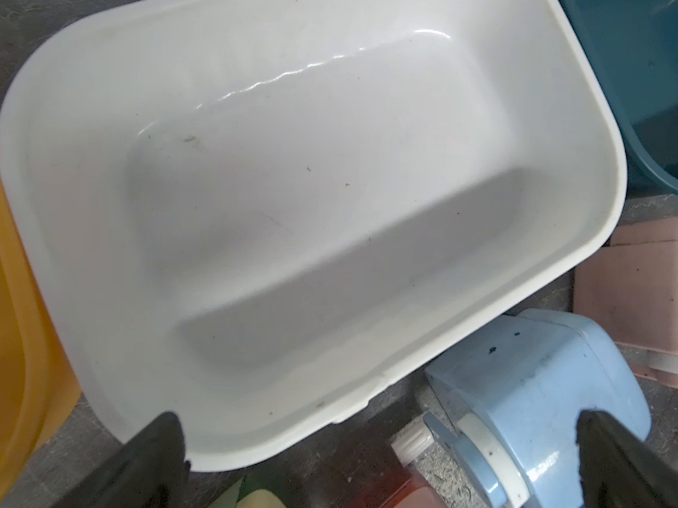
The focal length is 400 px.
From the viewpoint of this photo, the blue sharpener located at column 541, row 386 is 15.2 centimeters away.
From where the picture was taken, the white storage box located at column 293, row 166 is about 21.8 centimeters away.
Judging by eye, the surface at column 473, row 351 is 19.4 centimeters from the camera.
From where the picture was taken, the surface at column 461, row 457 is about 16.3 centimeters away.
Seen from the camera, the surface at column 8, row 214 lies at a depth of 14.0 centimeters.
Measured from the camera, the surface at column 72, row 194 is 16.5 centimeters away.
The distance between the camera and the surface at column 243, row 151 comes out to 21.5 centimeters.
The surface at column 65, row 230 lies at roughly 15.4 centimeters from the camera.
